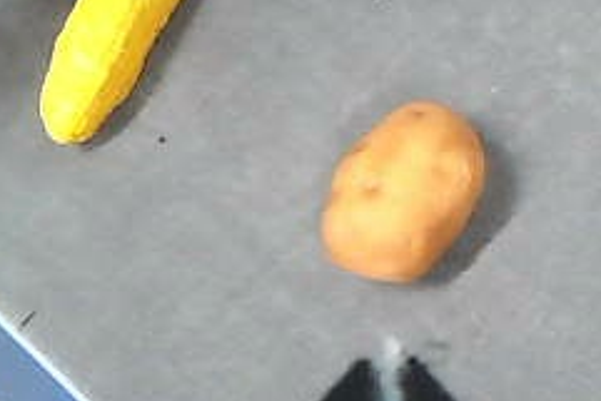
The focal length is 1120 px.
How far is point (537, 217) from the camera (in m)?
0.532
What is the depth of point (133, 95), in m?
0.595
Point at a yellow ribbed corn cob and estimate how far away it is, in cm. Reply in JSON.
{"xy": [115, 31], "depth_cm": 57.2}
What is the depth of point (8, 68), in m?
0.613
